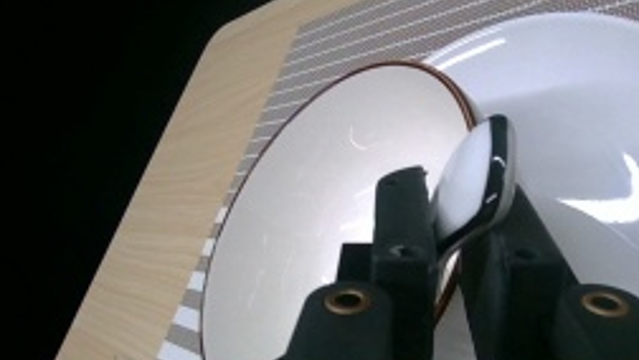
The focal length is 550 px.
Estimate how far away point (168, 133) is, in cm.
52.6
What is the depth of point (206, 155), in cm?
43.4
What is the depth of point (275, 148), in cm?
20.7
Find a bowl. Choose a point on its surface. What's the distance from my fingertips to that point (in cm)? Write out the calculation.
Where the fingertips would meet: at (430, 204), depth ≈ 11.2 cm
Bowl: at (320, 199), depth ≈ 20.4 cm
Ahead = object depth - fingertip depth = 20.4 - 11.2 = 9.2 cm
Right of the fingertips ≈ -3.3 cm
Down from the fingertips ≈ 0.3 cm
Distance = sqrt(ahead^2 + right^2 + down^2) = sqrt(9.2^2 + (-3.3)^2 + 0.3^2) = 9.8 cm
